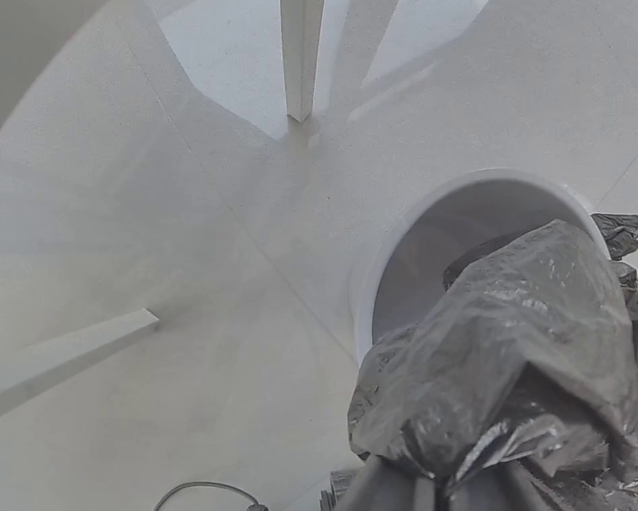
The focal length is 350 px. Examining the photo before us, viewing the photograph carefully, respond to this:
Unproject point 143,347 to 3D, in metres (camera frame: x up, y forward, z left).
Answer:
(-0.118, 0.448, 0.229)

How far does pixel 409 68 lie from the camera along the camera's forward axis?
1.518 feet

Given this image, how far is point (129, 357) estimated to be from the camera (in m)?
0.447

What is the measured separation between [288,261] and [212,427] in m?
0.241

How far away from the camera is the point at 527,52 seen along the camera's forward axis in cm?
47.2

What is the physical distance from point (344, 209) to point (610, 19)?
76.3cm

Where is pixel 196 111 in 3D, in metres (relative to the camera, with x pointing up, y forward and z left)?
(0.183, 0.450, 0.171)

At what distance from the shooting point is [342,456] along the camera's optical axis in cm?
46.2

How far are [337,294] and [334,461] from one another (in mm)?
234

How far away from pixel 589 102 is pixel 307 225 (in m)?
0.569

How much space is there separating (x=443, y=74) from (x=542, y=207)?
322mm

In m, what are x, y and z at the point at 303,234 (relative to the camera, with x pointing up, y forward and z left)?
(0.026, 0.459, 0.020)

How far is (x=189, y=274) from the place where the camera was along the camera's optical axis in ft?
1.482

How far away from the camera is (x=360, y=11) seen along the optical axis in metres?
0.457

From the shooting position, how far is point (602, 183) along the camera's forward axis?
18.99 inches

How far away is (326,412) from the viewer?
461mm

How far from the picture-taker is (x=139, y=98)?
17.52 inches

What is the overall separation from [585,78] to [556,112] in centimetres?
13.0
